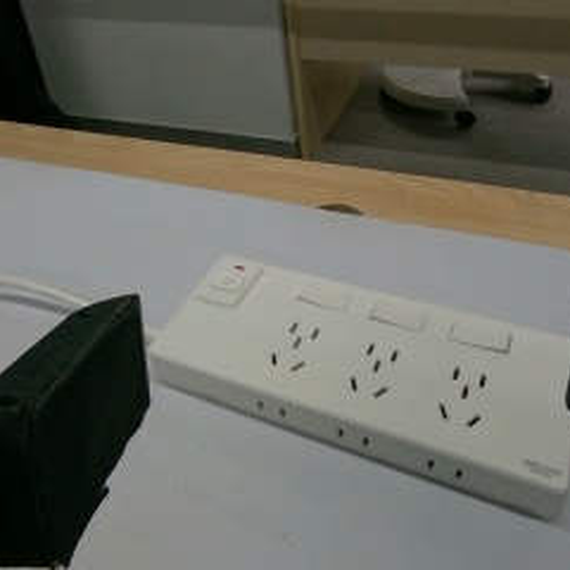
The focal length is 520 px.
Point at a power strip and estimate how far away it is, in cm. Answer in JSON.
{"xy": [423, 385], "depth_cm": 24.7}
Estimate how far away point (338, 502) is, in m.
0.234
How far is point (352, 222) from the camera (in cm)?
38.6
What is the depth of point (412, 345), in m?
0.266
